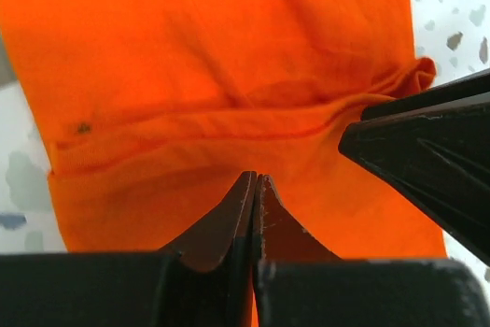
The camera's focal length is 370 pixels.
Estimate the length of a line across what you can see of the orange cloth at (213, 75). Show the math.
Physical span: about 20.5 cm
Endpoints: (18, 75), (433, 75)
Span in pixels = 433 - 18 = 415 px
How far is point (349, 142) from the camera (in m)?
0.17
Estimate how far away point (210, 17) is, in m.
0.16
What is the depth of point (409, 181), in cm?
15.3
